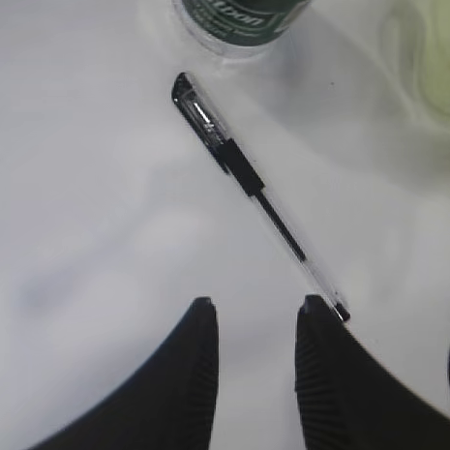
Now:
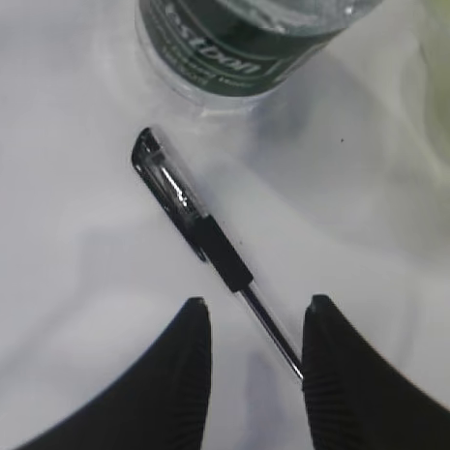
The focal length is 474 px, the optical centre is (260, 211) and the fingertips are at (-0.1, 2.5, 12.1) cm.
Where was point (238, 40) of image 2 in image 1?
[248, 2]
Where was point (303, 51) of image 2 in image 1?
[292, 7]
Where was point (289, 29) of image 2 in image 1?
out of view
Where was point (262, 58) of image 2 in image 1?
[265, 13]
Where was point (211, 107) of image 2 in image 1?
[229, 56]
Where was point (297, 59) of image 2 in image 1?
[289, 13]
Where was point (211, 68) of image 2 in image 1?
[229, 23]
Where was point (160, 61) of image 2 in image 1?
[190, 21]
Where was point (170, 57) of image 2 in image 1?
[199, 17]
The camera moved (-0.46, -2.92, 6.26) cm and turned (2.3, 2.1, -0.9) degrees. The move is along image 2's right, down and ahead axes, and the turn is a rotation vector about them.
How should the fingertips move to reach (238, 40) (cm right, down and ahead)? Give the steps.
In image 1: (248, 2)
Lens distortion: small, but the point shifts too little to triangulate reliably
Depth by eye: about 12.0 cm
Right of the camera = (x - centre x) * depth / focal length = (238 - 260) * 12.0 / 474 = -0.6 cm
Down from the camera = (y - centre y) * depth / focal length = (40 - 211) * 12.0 / 474 = -4.3 cm
Offset = (right, down, depth) - fingertips = (-0.6, -4.3, 12.0) - (-0.1, 2.5, 12.1) = (-0.5, -6.8, -0.1) cm
If I closed now, would that point be between the fingertips? no
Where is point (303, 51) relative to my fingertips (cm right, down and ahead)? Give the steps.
In image 1: (292, 7)
Lens distortion: small
Corrected for the turn = (292, 7) rotated by (-2.3, -2.1, 0.9) degrees = (277, 30)
Disparity in x = 277 - 303 = -26 px
Pixels from centre = 277 - 260 = 17 px
Depth = (focal length * move right - pixels from centre * move ahead) / disparity = (474 * (-0.46) - 17 * 6.26) / (-26) = (-218.04 - 106.42) / (-26) = -324.46 / (-26) = 12.5 cm
Right of the camera = (x - centre x) * depth / focal length = (303 - 260) * 12.5 / 474 = 1.1 cm
Down from the camera = (y - centre y) * depth / focal length = (51 - 211) * 12.5 / 474 = -4.2 cm
Offset = (right, down, depth) - fingertips = (1.1, -4.2, 12.5) - (-0.1, 2.5, 12.1) = (1.2, -6.7, 0.4) cm
If I closed now, would that point be between the fingertips? no
